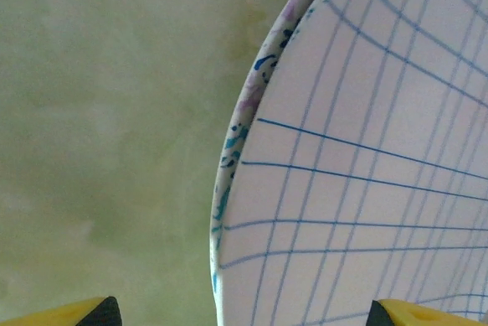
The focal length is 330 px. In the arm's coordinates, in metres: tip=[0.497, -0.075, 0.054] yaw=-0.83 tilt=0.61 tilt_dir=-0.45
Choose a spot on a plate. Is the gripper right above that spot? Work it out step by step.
Plate: at (367, 195)
Spot straight below the gripper: (215, 268)
Offset right in the image ≈ 0.076 m
Offset up in the image ≈ 0.013 m
Image right, in the arm's axes = (cos(yaw), sin(yaw)) = (cos(-0.83), sin(-0.83)) = (0.675, -0.738)
Image up, in the arm's axes = (-sin(yaw), cos(yaw)) = (0.738, 0.675)
Move = offset right × image right + offset up × image up = 0.076 × (0.675, -0.738) + 0.013 × (0.738, 0.675) = (0.061, -0.047) m
Target = tip + move = (0.497, -0.075) + (0.061, -0.047) = (0.558, -0.122) m
Distance to move = √(0.061² + (-0.047)²) = 0.077 m
Lined up (within 0.02 m)? 0.077 ≥ 0.02, so no
